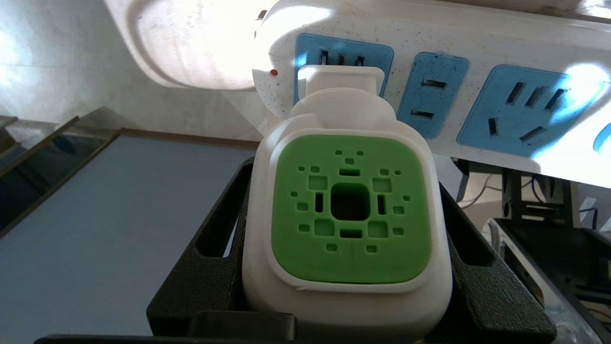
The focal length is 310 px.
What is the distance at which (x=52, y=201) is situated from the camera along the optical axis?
1179mm

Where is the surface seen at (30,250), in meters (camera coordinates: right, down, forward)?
(-0.910, 0.244, 1.026)

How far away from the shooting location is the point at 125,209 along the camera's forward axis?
3.679 feet

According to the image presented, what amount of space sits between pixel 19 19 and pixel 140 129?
57.0 cm

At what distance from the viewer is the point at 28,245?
104.0 centimetres

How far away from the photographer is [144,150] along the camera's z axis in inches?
53.37

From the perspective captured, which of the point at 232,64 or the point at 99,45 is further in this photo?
the point at 99,45

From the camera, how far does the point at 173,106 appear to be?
51.08 inches

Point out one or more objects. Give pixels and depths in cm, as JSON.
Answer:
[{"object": "strip", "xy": [477, 57], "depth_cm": 12.5}]

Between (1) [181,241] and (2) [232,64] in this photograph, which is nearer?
(2) [232,64]

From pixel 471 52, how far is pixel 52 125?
210.0 cm

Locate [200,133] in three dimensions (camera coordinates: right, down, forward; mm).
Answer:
(-463, -186, 1364)

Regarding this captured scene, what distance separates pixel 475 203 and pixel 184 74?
1.182 m

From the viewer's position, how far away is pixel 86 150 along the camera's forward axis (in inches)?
63.04

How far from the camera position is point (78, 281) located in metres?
0.926

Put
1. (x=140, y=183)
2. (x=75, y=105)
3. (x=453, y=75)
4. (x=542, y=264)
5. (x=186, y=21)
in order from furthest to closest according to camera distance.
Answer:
(x=75, y=105), (x=140, y=183), (x=542, y=264), (x=186, y=21), (x=453, y=75)

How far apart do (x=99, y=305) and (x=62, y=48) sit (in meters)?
1.036

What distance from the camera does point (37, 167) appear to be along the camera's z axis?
1.762m
